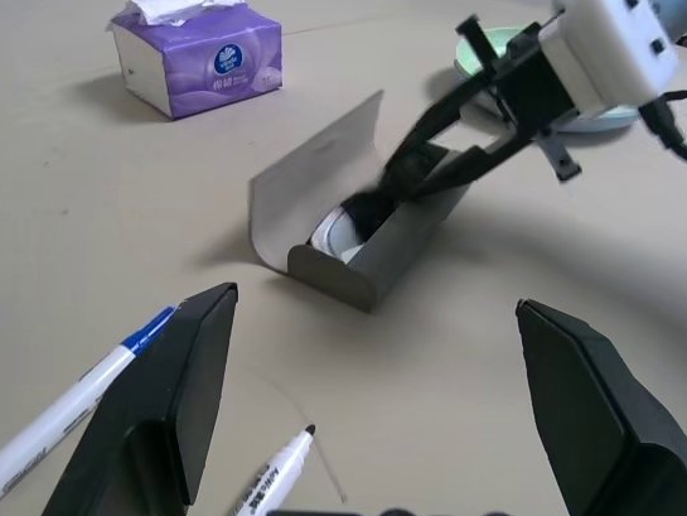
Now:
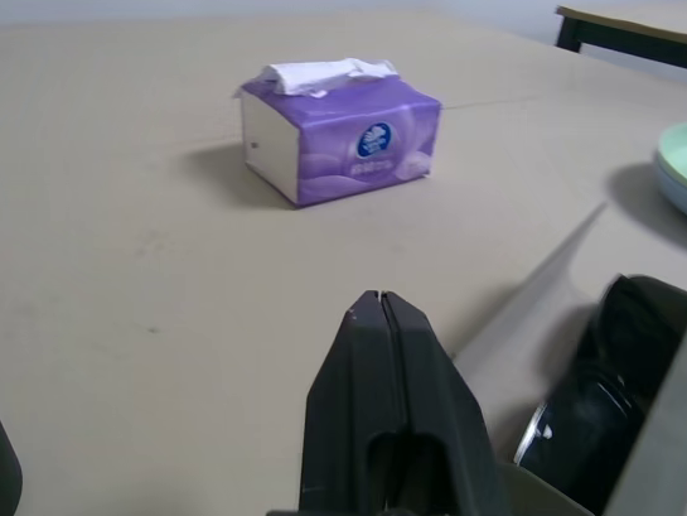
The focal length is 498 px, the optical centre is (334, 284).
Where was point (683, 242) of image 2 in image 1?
[470, 123]
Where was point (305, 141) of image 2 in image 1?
[169, 63]
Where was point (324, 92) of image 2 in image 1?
[182, 21]
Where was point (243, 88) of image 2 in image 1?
[113, 22]
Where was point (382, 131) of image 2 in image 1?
[233, 51]
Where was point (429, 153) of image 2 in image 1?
[278, 68]
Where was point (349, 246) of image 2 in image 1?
[215, 145]
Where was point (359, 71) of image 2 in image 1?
[211, 1]
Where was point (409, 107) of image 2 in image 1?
[253, 30]
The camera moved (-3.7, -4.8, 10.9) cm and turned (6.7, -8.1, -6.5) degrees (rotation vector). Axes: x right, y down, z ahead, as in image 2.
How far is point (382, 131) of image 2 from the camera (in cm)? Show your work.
Same point in image 1: (233, 51)
Lens distortion: small
With the camera's turn undone = (233, 51) rotated by (-6.7, 8.1, 6.5) degrees = (330, 116)
Disparity in x = 330 - 382 = -52 px
Pixels from centre = 330 - 334 = -4 px
Depth = (focal length · move right - pixels from centre · move ahead) / disparity = (498 · (-3.7) - (-4) · 10.9) / (-52) = (-1842.6 - (-43.6)) / (-52) = -1799 / (-52) = 34.6 cm
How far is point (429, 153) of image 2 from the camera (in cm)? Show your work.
Same point in image 1: (278, 68)
Lens distortion: small
With the camera's turn undone = (278, 68) rotated by (-6.7, 8.1, 6.5) degrees = (370, 134)
Disparity in x = 370 - 429 = -59 px
Pixels from centre = 370 - 334 = 36 px
Depth = (focal length · move right - pixels from centre · move ahead) / disparity = (498 · (-3.7) - 36 · 10.9) / (-59) = (-1842.6 - 392.4) / (-59) = -2235 / (-59) = 37.9 cm
